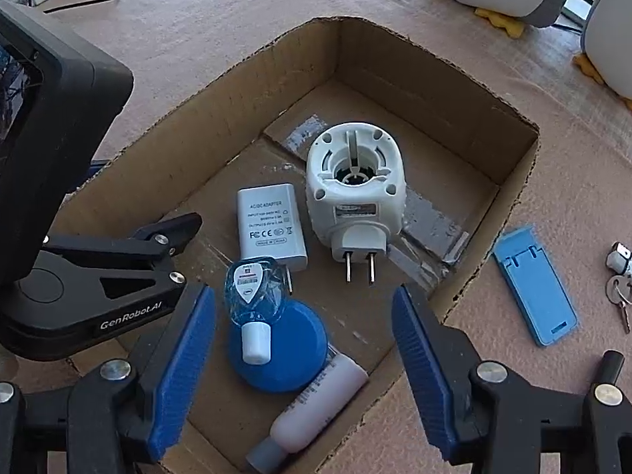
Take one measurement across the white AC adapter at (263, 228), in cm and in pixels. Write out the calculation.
Physical size ≈ 3.4 cm
Endpoints: (238, 231), (301, 225)
Size in pixels = √((301 − 238)² + (231 − 225)²) = 63 px
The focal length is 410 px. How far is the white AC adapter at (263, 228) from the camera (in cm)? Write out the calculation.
Depth = focal length × physical size / size in pixels = 410 × 3.4 / 63 = 22.1 cm
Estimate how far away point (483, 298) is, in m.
0.227
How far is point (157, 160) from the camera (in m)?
0.223
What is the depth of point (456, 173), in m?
0.268
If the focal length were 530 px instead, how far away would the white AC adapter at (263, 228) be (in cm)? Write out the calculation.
Depth = focal length × physical size / size in pixels = 530 × 3.4 / 63 = 28.6 cm
